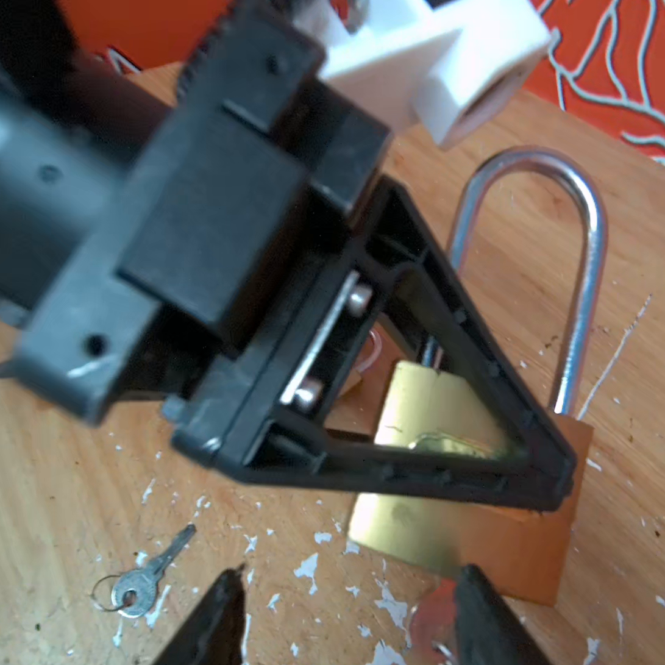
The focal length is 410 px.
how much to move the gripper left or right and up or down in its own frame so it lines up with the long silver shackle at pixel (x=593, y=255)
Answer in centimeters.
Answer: right: 7.4; up: 5.7
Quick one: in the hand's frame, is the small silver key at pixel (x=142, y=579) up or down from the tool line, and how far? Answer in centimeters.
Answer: down: 9.4
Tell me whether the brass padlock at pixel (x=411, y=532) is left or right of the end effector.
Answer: right
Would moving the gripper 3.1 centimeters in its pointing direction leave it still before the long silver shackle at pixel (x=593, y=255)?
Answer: Yep
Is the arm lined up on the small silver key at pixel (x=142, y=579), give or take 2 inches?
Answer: Nope
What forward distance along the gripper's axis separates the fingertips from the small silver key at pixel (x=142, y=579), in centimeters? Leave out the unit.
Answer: 7.0
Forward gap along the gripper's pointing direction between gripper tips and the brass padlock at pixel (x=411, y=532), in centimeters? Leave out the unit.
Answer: 0.8
